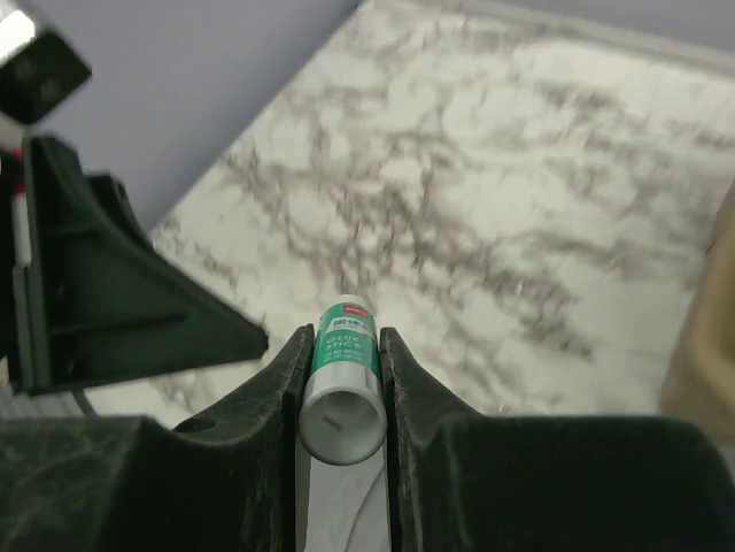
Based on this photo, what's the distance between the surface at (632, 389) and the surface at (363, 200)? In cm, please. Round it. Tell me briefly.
34cm
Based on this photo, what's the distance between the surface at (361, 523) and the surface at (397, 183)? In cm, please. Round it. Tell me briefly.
36cm
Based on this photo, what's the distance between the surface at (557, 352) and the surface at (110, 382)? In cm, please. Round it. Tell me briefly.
35cm
